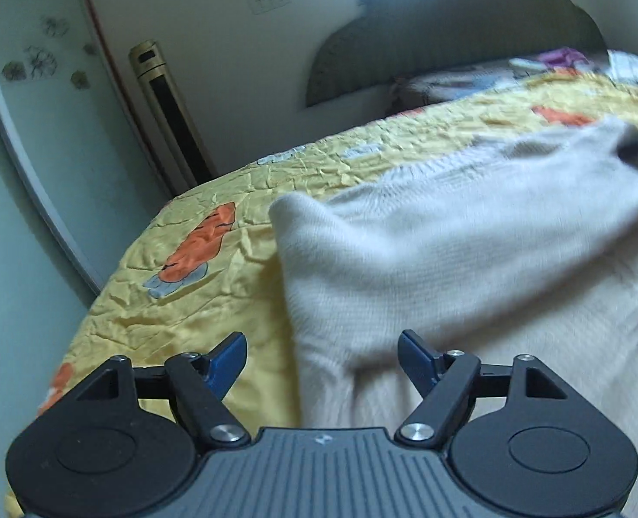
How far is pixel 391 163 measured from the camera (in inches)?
16.15

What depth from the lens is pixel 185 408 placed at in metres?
0.069

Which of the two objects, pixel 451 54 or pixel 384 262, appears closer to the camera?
pixel 384 262

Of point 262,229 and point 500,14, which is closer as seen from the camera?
point 262,229

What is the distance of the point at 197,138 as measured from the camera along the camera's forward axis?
115.9cm

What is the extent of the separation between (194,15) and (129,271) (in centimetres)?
126.2

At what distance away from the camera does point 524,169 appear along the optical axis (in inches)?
10.70

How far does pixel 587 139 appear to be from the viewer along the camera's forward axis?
0.262m

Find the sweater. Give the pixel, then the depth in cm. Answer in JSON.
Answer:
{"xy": [456, 250], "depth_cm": 19.5}

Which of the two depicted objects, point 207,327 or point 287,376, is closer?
point 287,376

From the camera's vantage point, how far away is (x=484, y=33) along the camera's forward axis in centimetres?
116.4

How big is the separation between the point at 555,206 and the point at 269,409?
0.241 metres

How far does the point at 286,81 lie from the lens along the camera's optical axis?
1.237 m

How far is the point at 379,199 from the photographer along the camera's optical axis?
12.07 inches

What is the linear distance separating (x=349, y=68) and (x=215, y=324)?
4.400 ft

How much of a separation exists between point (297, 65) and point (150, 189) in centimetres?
82.4

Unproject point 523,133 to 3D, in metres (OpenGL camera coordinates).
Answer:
(0.295, 0.182, -0.374)

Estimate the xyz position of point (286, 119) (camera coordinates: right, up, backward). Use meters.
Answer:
(-0.143, 0.607, -1.315)
